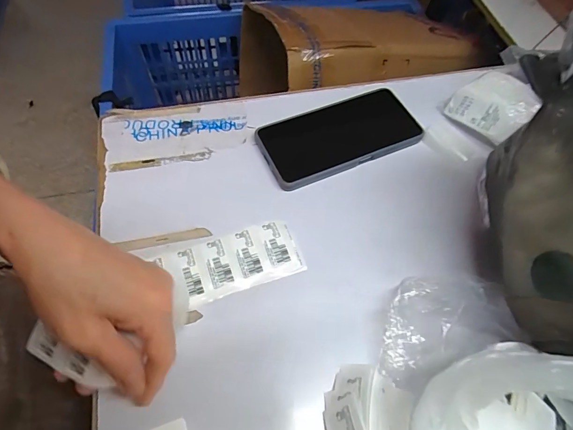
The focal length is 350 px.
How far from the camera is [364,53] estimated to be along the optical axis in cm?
64.2

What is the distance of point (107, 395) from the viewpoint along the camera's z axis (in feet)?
0.82

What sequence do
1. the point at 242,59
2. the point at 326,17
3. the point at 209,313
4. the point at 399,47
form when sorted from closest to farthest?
the point at 209,313 → the point at 399,47 → the point at 326,17 → the point at 242,59

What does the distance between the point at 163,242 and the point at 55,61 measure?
1814 mm

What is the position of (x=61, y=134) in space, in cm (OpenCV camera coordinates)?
(-85.0, -30.6, 133.5)

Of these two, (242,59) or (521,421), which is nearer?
(521,421)

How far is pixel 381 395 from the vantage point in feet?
0.80

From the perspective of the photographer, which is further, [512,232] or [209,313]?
[209,313]

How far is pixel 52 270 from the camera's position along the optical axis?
188 millimetres

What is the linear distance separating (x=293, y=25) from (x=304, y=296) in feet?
1.86

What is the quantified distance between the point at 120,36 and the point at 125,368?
3.156 ft

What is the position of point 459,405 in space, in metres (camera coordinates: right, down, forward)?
(0.094, 0.104, 0.192)

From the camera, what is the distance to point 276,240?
310 millimetres

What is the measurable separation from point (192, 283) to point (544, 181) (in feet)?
0.86

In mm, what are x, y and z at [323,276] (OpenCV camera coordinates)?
(32, 54, 310)

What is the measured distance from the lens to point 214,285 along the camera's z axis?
291mm

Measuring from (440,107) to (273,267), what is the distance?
0.884 feet

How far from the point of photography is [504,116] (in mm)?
358

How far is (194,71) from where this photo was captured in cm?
104.3

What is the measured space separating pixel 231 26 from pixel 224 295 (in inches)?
33.48

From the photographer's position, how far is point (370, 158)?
14.25 inches

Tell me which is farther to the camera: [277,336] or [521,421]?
[277,336]

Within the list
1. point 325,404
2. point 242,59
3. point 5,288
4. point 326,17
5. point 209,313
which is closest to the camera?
point 325,404
